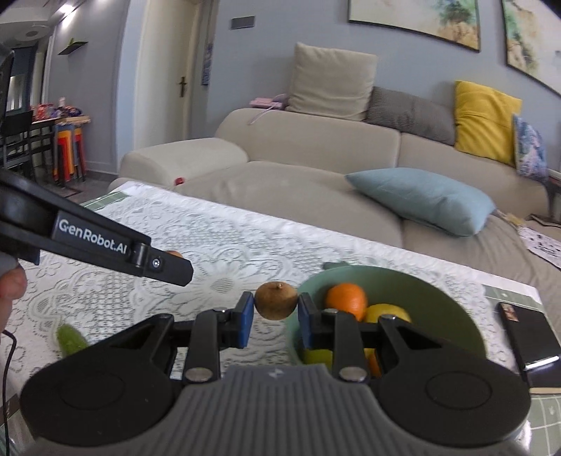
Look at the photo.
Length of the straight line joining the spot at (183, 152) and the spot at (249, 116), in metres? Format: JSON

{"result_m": 0.519}

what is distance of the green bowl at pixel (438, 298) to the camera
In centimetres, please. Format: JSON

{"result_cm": 24.7}

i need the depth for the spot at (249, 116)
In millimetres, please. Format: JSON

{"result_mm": 1340}

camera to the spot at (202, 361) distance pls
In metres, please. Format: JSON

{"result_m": 0.062}

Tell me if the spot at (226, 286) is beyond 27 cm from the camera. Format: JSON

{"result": true}

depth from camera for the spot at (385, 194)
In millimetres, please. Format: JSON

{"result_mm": 726}

